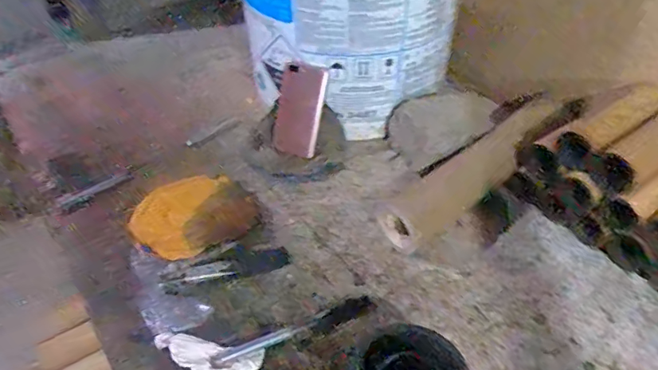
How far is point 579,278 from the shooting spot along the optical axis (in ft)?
2.057

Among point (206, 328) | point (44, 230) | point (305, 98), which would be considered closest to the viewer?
point (206, 328)

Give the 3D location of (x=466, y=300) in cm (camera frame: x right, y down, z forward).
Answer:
(16.5, 13.8, 61.4)

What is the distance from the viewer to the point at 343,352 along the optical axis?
1.795ft

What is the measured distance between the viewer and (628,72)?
29.02 inches

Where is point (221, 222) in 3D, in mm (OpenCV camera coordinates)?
(-147, 51, 700)

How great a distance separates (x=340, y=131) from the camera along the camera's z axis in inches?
32.56

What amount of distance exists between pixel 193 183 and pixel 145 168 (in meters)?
0.112

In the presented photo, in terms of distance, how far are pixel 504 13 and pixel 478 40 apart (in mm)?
56

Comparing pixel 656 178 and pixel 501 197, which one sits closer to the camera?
pixel 656 178

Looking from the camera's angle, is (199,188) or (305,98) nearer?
(199,188)

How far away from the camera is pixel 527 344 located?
56.7 centimetres

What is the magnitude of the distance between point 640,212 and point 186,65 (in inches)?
34.31

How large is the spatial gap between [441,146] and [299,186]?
220 mm

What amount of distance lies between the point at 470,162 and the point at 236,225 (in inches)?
13.63

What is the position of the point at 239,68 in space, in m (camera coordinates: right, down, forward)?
(-0.202, -0.263, 1.152)

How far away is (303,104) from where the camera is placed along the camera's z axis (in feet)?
2.675

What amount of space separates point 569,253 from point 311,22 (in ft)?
1.512

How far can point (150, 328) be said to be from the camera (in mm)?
571

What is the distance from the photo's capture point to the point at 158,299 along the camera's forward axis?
1.960 ft

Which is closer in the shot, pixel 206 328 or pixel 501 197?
pixel 206 328

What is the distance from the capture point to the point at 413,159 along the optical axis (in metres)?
0.771

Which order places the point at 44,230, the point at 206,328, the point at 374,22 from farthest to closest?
the point at 374,22 → the point at 44,230 → the point at 206,328
